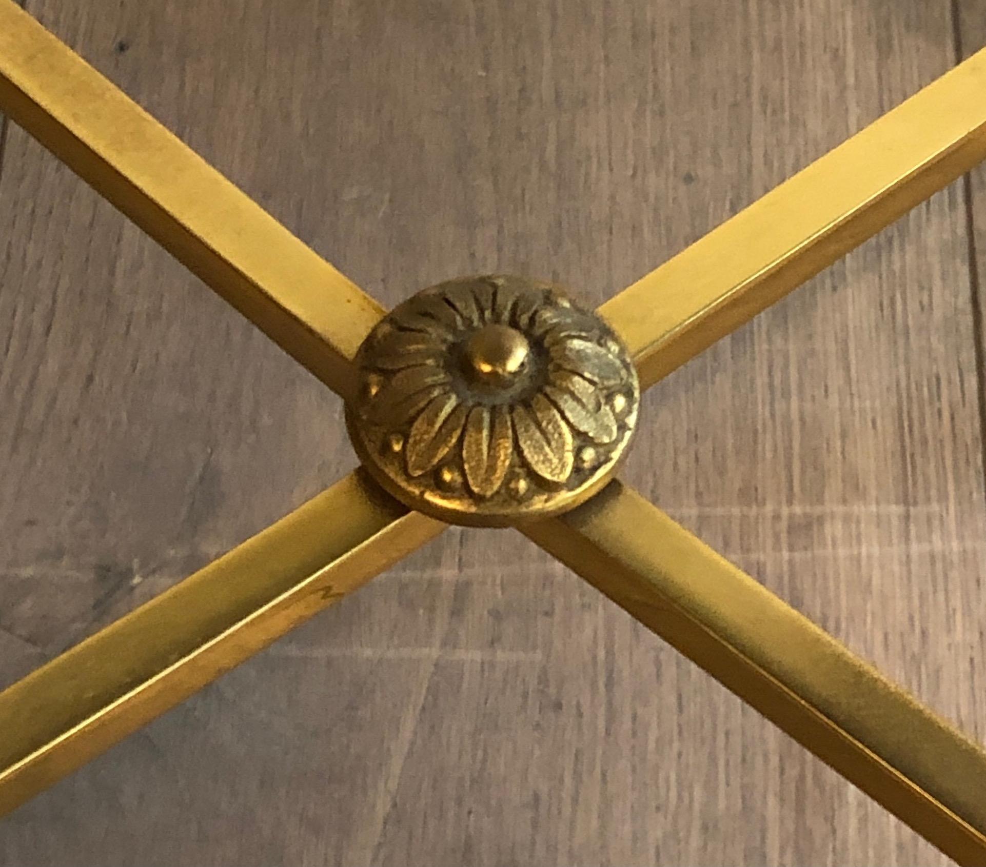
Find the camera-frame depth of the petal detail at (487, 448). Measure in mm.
293
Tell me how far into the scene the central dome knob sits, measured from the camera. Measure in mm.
288
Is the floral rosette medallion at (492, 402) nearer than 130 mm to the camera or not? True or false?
False.
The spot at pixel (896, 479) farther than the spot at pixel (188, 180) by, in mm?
54
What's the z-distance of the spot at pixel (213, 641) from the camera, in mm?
304
